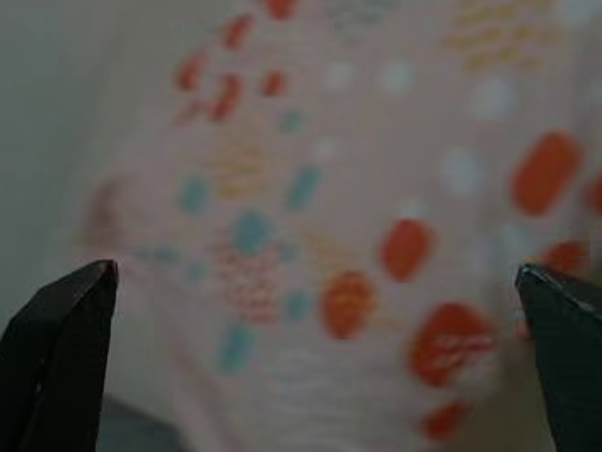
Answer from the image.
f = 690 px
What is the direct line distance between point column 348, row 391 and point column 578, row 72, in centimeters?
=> 20 cm
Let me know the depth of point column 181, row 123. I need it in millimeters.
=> 526 mm
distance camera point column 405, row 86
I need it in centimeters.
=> 38 cm
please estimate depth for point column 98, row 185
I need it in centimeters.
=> 60 cm
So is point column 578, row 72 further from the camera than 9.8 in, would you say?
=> yes
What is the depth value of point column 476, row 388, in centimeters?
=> 37 cm
